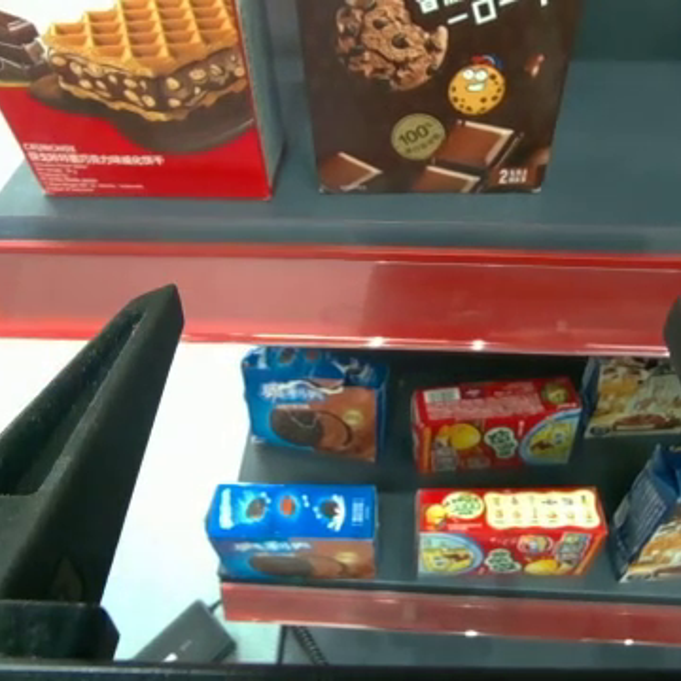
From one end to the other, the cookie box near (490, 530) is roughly 14.8 cm.
